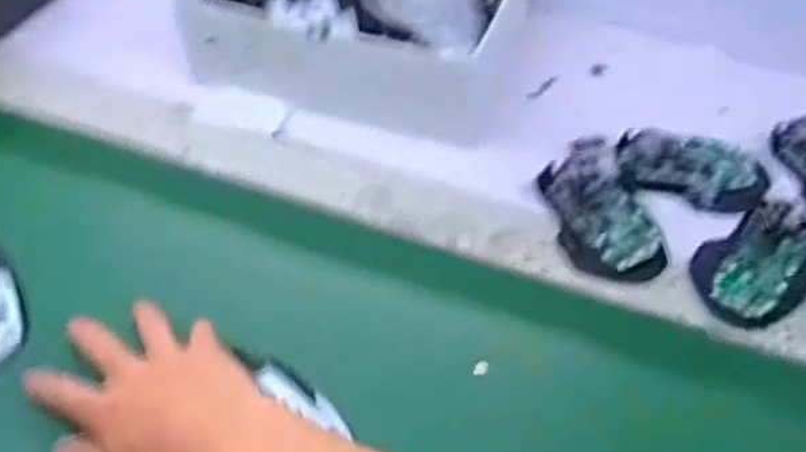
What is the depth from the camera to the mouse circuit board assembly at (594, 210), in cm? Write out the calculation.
Edges: (570, 144), (647, 281)
True size parallel to the image plane ≈ 11.4 cm
Size in the image = sqrt((647 - 570)^2 + (281 - 144)^2) = 157 px
Focal length ≈ 930 px
Depth = focal length * true size / size in the image = 930 * 11.4 / 157 = 67.5 cm
